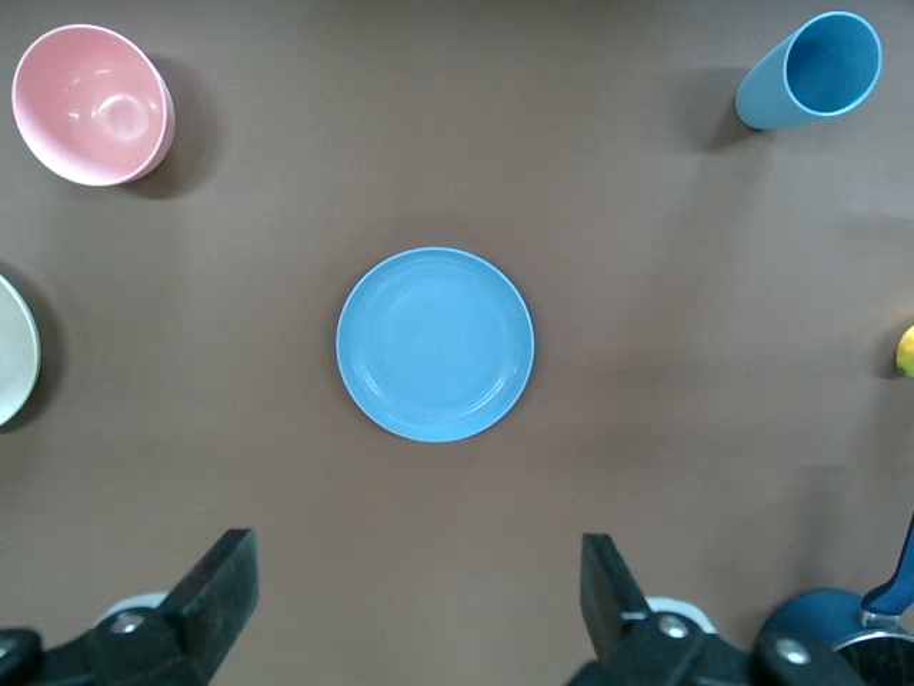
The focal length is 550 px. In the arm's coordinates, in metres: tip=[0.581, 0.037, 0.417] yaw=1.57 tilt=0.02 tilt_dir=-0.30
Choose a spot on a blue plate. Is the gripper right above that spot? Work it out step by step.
Blue plate: pixel (436, 327)
Going straight down, the gripper lands at: (449, 347)
Gap right in the picture: about -0.012 m
Gap up in the picture: about 0.021 m
Picture right, in the arm's axes = (cos(yaw), sin(yaw)) = (cos(1.57), sin(1.57)) = (0.001, 1.000)
Picture up, in the arm's axes = (-sin(yaw), cos(yaw)) = (-1.000, 0.001)
Move = gap right * picture right + gap up * picture up = -0.012 * (0.001, 1.000) + 0.021 * (-1.000, 0.001) = (-0.021, -0.012) m
New position = tip + move = (0.581, 0.037) + (-0.021, -0.012) = (0.560, 0.025) m
Distance to move = sqrt((-0.021)^2 + (-0.012)^2) = 0.024 m
Lined up (within 0.02 m)? 0.024 >= 0.02, so no
